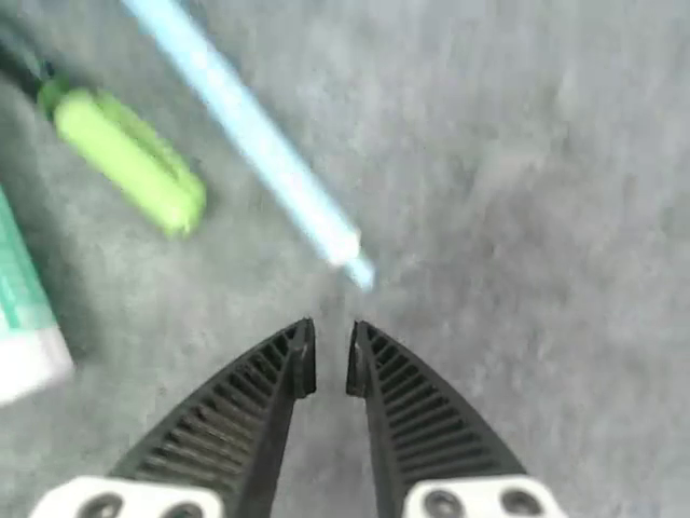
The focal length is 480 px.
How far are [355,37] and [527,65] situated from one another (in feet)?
0.200

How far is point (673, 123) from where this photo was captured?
179mm

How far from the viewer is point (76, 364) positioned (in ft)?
0.424

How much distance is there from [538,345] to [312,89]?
0.357ft

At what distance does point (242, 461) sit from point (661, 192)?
16.8 cm

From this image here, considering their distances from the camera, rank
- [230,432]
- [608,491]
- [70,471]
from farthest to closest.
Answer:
[608,491] > [70,471] > [230,432]

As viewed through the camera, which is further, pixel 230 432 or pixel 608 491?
pixel 608 491

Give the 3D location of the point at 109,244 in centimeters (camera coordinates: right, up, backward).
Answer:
(-6.7, 0.4, -13.4)

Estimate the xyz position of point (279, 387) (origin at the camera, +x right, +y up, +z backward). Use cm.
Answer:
(-1.6, -2.8, -10.6)

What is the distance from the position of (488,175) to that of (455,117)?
0.022m

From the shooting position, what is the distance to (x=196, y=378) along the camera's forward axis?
13.5 cm

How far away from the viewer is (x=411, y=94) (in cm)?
15.8

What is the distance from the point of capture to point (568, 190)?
0.166m

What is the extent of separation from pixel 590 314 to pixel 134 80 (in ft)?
0.524

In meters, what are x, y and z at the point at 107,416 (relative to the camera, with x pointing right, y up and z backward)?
(-0.066, -0.041, -0.129)

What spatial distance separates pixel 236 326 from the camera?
13.9 centimetres

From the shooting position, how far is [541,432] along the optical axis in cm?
15.4

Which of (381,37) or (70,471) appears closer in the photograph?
(70,471)

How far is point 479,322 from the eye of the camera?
0.154 metres

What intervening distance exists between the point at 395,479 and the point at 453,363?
0.244 feet

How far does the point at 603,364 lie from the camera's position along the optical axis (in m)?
0.162

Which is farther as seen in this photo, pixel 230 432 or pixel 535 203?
pixel 535 203

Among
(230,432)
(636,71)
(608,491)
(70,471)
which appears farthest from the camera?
(636,71)
